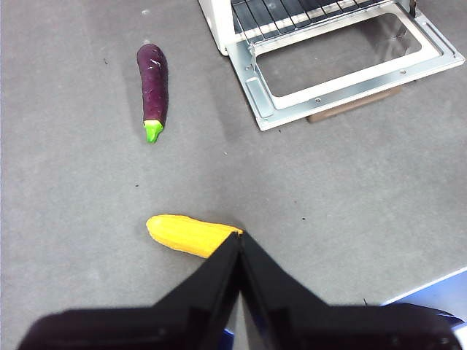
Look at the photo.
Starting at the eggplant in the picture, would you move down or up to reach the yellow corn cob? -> down
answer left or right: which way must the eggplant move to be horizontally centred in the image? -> right
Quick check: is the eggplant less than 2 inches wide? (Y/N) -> Y
